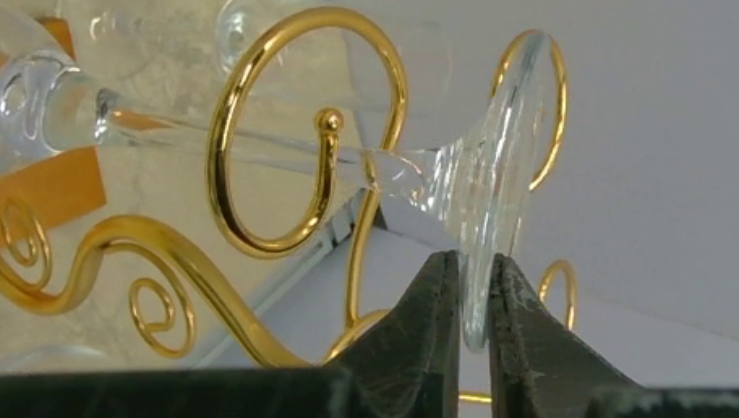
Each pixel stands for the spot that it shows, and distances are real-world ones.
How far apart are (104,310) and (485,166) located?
0.437 metres

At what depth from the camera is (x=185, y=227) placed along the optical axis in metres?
0.563

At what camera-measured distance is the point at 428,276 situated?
12.7 cm

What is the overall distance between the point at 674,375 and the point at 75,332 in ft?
1.464

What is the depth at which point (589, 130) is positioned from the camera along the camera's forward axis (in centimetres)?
52.7

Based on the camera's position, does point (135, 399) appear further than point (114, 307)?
No

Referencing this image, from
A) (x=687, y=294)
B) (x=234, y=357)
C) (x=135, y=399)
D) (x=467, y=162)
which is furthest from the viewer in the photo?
(x=234, y=357)

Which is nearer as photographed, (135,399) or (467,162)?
(135,399)

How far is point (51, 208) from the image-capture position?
456 millimetres

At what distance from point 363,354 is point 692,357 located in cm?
55.0

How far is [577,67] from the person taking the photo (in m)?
0.500

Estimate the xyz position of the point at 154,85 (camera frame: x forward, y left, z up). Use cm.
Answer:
(51.1, 14.6, 8.7)

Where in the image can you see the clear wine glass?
(111, 114)

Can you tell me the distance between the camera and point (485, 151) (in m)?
0.148

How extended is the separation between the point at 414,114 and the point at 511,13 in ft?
0.513

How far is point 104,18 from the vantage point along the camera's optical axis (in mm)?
469

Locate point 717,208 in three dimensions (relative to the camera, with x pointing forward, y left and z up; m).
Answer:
(0.494, -0.260, -0.001)

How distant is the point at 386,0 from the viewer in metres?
0.581
